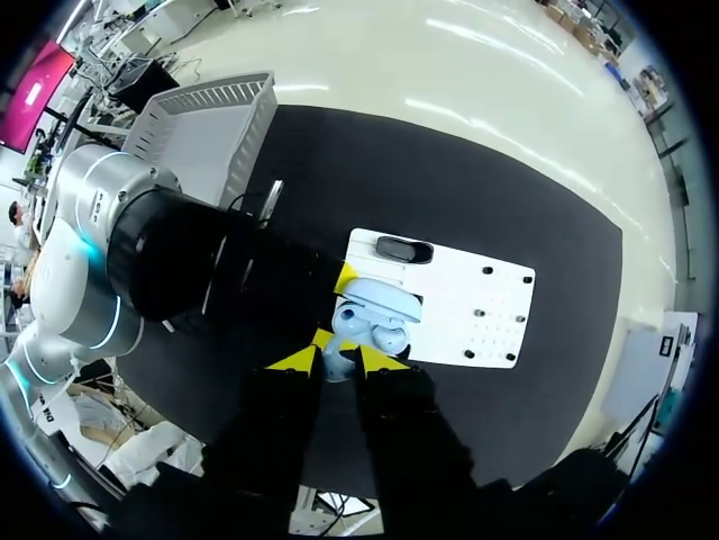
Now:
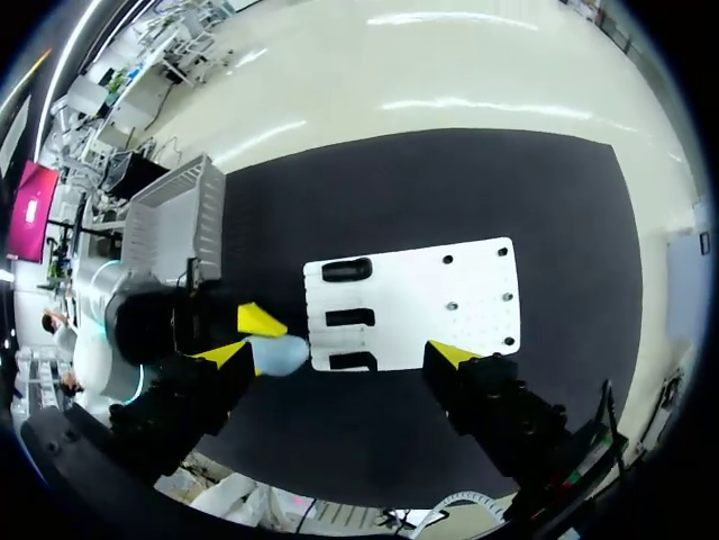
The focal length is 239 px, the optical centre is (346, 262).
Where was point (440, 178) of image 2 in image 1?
[498, 197]
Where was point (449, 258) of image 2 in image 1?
[489, 269]
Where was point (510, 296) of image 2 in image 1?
[522, 319]
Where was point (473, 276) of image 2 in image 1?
[501, 292]
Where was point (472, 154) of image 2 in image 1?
[526, 188]
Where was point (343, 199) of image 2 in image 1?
[409, 178]
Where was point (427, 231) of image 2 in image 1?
[476, 238]
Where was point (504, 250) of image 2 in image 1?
[529, 279]
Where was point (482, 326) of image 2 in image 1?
[495, 337]
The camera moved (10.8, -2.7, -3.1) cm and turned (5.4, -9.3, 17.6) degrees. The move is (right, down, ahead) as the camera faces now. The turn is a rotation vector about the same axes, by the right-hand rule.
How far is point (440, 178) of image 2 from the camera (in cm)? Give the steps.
Match in image 1: (498, 197)
Lens distortion: too large to triangulate
Depth by eye ≈ 30.8 cm
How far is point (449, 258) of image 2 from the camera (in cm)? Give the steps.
Match in image 1: (489, 269)
Lens distortion: too large to triangulate
Depth by eye ≈ 28.5 cm
